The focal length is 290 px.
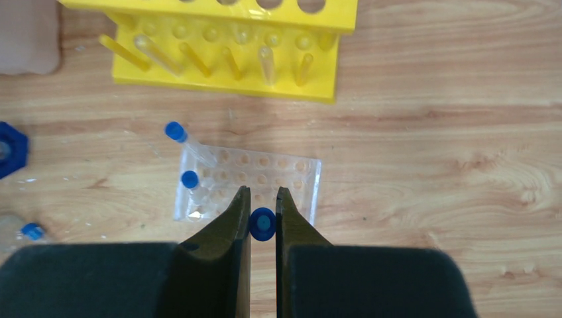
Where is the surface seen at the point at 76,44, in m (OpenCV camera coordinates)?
(-0.220, -0.123, 0.308)

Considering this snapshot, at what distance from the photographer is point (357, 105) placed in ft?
0.989

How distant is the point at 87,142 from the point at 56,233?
4.04 inches

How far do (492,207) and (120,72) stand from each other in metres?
0.412

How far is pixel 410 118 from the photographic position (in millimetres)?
300

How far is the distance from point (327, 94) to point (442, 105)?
125 millimetres

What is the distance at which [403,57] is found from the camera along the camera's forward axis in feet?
0.991

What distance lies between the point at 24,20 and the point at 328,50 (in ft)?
0.917

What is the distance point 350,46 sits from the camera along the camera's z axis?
30.3 cm

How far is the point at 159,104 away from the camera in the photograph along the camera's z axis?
0.305m

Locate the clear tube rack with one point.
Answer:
[291, 173]

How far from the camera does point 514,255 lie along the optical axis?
29.5cm

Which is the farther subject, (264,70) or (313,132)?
(313,132)

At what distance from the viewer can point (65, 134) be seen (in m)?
0.306

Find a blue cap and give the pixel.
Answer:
(262, 224)

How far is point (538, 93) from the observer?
0.299 m

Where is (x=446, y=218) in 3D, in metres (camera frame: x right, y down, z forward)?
(0.176, 0.064, 0.297)

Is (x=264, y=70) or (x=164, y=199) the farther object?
(x=164, y=199)
